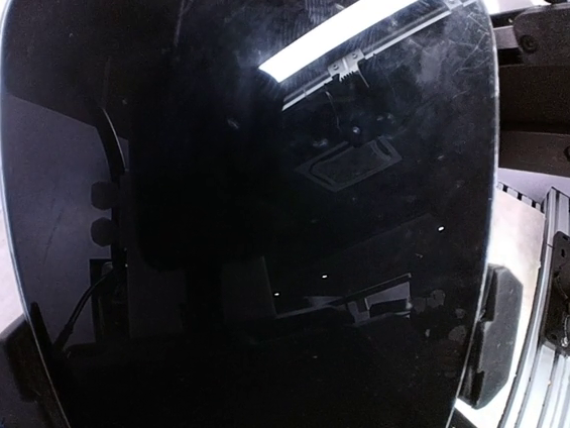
Which is farther out, the point at (399, 32) or the point at (532, 332)? Format: JSON
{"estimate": "point at (532, 332)"}

Which is farther out, the point at (13, 356) or the point at (509, 183)? Format: JSON
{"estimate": "point at (509, 183)"}

Please tell me the depth of the dark screen at (252, 202) as seen from the camera. In centimeters, please. Format: JSON
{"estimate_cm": 4.7}

The point at (229, 92) closer than 9 centimetres to the lens? Format: JSON
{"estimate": true}

Tell me if the point at (224, 340) is nearer to the camera than 10 centimetres. Format: JSON
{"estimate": true}

the depth at the point at (156, 90) (centimeters)? Format: JSON
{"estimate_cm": 4.1}

